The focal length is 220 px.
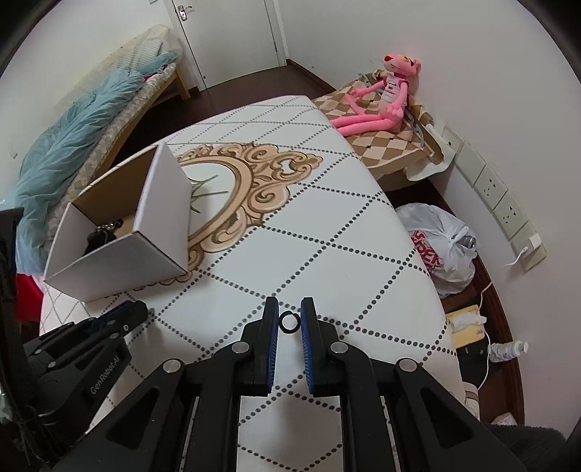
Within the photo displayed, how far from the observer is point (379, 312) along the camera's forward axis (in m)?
0.14

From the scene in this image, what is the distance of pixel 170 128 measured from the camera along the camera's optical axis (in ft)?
4.50

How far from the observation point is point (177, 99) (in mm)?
1730

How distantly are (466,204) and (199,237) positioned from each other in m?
0.67

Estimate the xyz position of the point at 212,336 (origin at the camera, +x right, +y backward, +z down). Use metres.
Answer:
(-0.057, -0.152, 0.067)

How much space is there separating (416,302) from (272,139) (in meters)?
0.24

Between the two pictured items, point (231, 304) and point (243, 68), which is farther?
point (243, 68)

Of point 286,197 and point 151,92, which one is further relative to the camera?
point 151,92

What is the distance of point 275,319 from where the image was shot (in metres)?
0.10

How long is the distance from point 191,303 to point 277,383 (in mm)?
93

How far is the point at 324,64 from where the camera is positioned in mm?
1042

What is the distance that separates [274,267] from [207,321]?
6.8 centimetres

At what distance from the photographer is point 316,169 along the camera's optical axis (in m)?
0.22

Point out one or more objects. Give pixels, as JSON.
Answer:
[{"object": "ring", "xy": [289, 321]}]

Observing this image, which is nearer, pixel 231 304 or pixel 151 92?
pixel 231 304

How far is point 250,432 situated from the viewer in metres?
0.11

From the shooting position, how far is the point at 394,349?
127 mm

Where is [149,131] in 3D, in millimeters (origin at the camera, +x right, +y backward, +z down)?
(-1201, -1466, -994)
